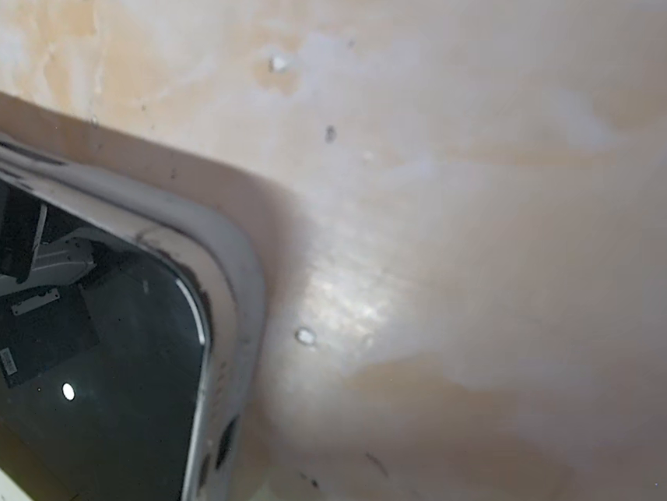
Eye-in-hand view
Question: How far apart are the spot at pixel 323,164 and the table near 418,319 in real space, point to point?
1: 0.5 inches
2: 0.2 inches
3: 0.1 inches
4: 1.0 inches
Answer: 4

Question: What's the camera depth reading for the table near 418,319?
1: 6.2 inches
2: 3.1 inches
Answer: 2

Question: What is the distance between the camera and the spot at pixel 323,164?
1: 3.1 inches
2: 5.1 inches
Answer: 1

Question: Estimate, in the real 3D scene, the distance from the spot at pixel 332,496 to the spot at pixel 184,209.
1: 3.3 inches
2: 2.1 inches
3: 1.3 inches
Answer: 2

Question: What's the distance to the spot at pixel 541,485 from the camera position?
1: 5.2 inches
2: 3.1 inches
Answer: 2

